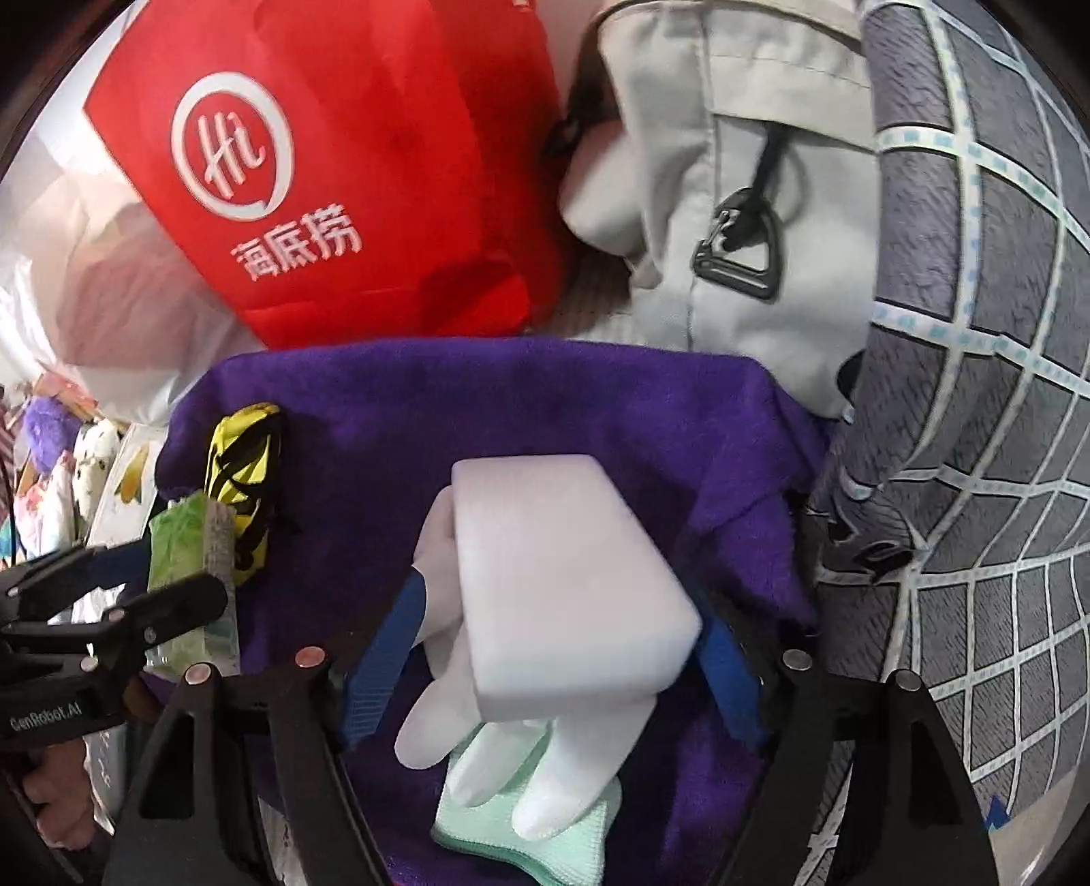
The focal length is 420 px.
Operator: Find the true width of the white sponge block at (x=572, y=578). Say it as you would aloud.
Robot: fifty millimetres
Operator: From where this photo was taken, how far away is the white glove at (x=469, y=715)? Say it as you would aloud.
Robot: one hundred eight millimetres
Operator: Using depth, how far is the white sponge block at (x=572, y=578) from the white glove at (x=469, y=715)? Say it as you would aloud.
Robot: fifty-nine millimetres
